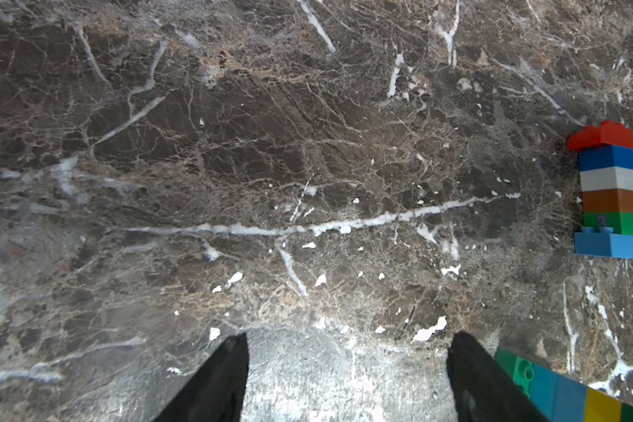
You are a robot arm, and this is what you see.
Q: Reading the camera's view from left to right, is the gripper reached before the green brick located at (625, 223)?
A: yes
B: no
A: A
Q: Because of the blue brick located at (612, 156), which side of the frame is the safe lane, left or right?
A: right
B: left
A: B
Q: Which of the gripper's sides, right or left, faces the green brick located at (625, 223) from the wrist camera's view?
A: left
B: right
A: B
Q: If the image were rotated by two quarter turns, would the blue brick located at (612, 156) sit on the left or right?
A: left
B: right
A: A
